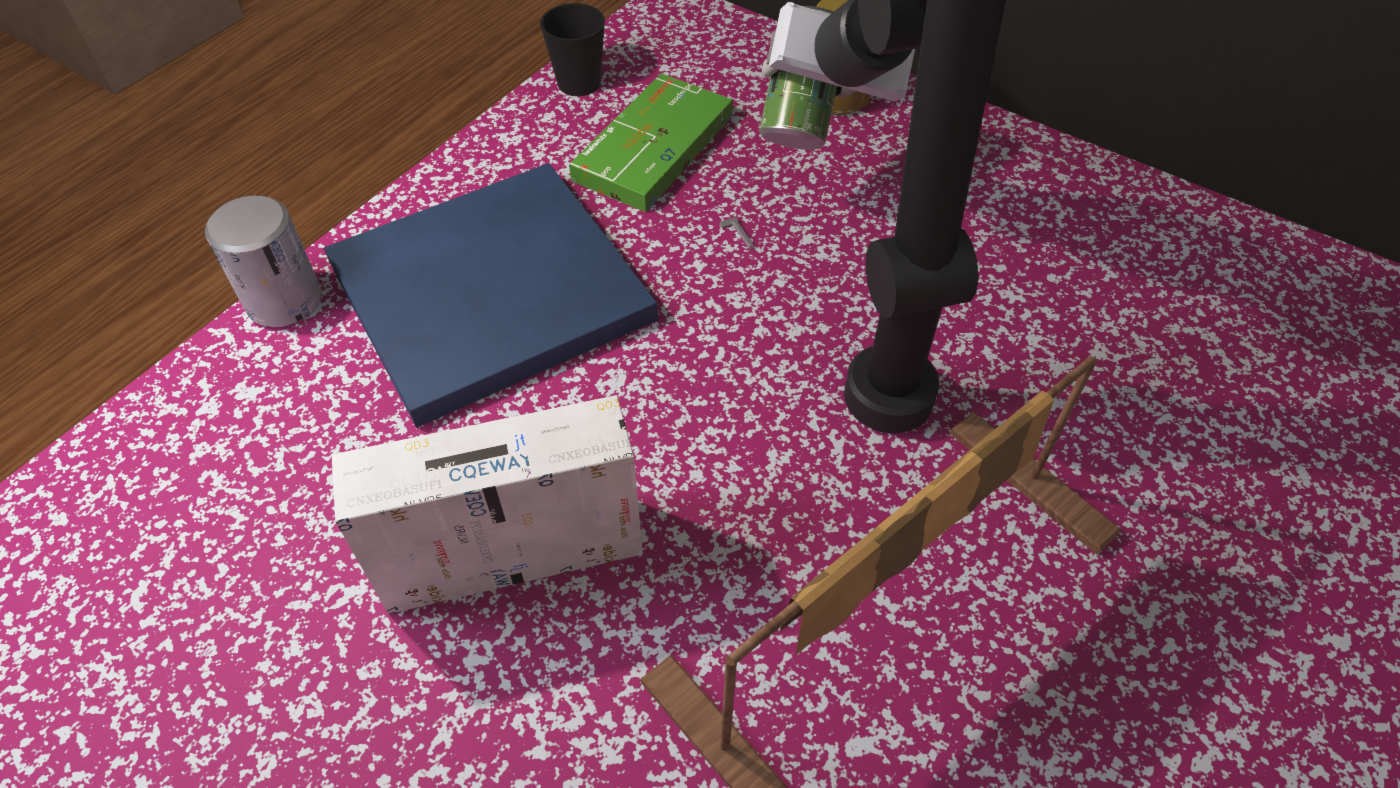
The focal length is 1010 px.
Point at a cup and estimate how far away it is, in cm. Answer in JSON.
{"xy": [578, 54], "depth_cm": 115.0}
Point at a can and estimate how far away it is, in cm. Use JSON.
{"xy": [264, 260], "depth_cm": 91.4}
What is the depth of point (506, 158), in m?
1.137
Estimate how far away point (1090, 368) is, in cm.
74.5
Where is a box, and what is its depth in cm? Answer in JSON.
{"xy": [651, 142], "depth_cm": 111.5}
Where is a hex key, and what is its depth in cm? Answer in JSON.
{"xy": [738, 229], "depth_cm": 106.1}
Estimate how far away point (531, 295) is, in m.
0.975
